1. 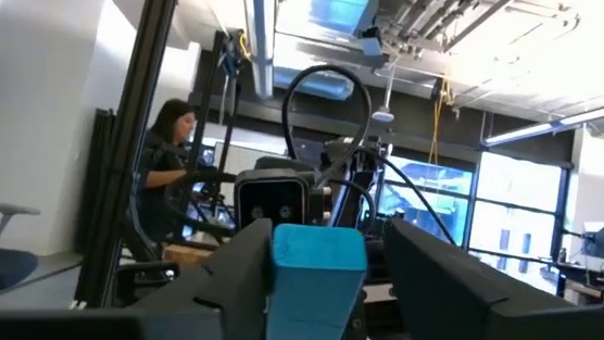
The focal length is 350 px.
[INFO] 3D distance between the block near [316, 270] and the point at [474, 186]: 490 centimeters
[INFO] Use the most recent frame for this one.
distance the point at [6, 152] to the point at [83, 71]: 95 centimeters
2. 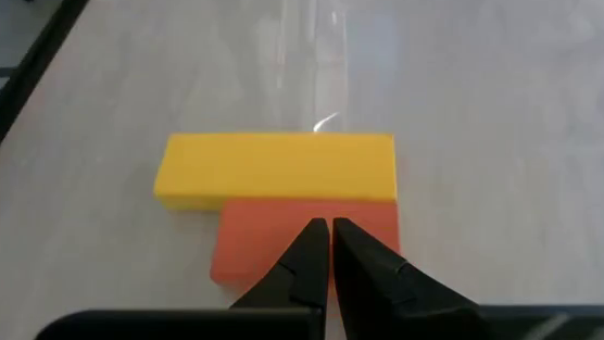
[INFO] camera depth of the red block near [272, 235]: 11 centimeters
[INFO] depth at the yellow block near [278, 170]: 13 centimeters
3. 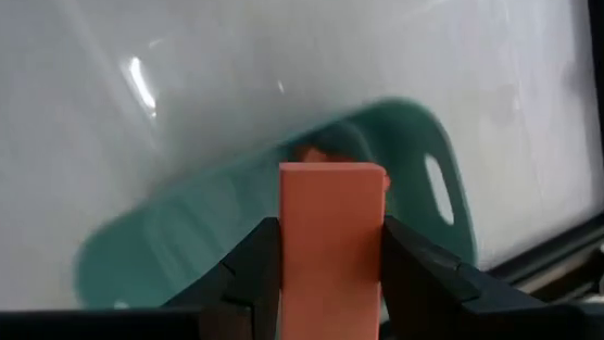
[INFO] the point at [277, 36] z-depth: 23 centimeters
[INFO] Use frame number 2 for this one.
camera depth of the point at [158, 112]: 17 centimeters
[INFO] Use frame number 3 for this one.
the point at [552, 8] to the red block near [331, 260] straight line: 29 centimeters
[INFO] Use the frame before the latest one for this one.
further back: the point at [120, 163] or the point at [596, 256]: the point at [120, 163]
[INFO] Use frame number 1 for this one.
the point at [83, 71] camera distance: 313 centimeters
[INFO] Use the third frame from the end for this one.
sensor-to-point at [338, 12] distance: 251 centimeters
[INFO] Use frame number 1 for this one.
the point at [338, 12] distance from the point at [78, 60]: 232 centimeters
